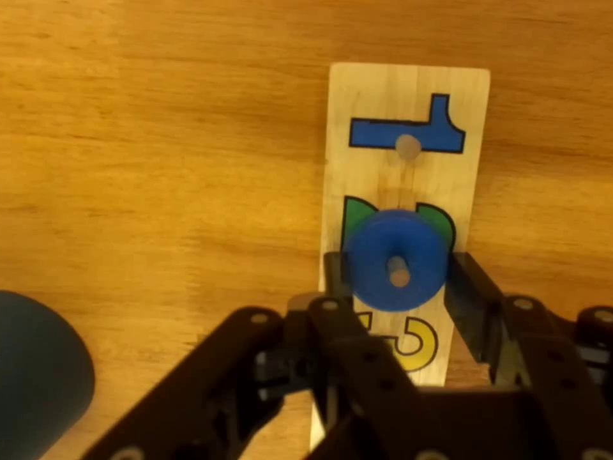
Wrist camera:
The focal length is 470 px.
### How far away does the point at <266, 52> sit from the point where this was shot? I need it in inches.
6.8 inches

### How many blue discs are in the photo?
There is one blue disc.

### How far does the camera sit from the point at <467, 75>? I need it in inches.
6.5 inches

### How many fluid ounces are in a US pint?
16 fluid ounces

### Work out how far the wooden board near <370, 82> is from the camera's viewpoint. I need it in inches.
6.6 inches

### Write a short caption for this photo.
Robot gripper at a wooden number puzzle

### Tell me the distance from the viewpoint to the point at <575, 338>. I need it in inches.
4.7 inches

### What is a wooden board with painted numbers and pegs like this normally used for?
It is normally used to help young children learn numbers and counting by placing pieces on the pegs.

